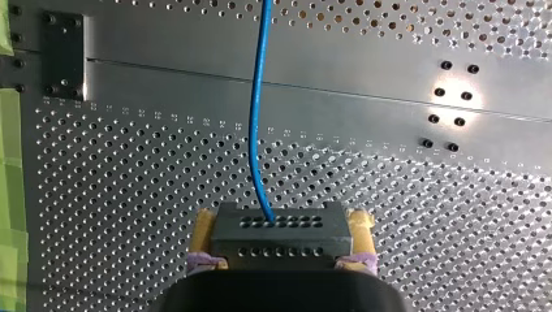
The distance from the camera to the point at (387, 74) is 0.454 m.
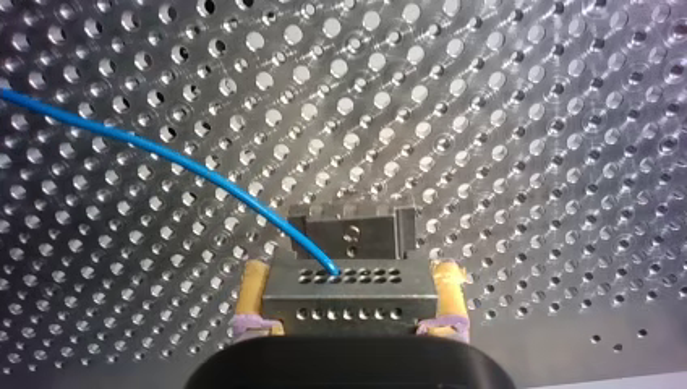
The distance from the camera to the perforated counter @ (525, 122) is 0.290 m.
